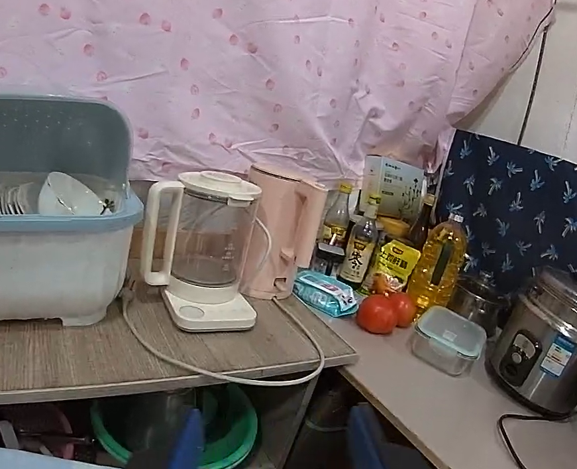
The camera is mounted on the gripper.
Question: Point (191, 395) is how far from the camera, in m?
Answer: 0.681 m

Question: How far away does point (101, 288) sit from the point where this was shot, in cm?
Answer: 52.1 cm

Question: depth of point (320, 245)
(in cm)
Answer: 103.5 cm

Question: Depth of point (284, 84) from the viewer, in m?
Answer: 0.852 m

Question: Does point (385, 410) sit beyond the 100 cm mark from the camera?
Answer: nope

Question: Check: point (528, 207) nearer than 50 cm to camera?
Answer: nope

